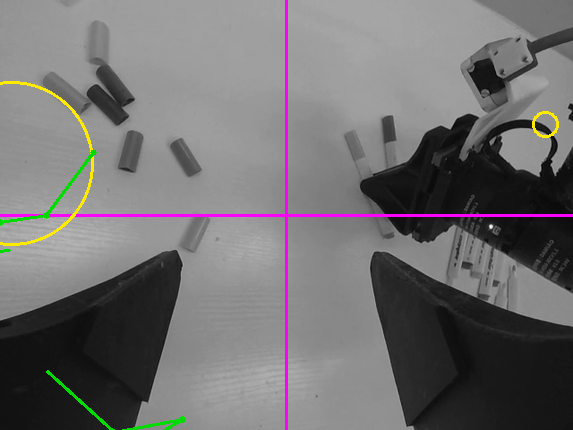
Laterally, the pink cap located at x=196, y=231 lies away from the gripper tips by 0.069 metres to the left.
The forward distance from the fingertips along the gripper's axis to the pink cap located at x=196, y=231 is 0.090 metres.
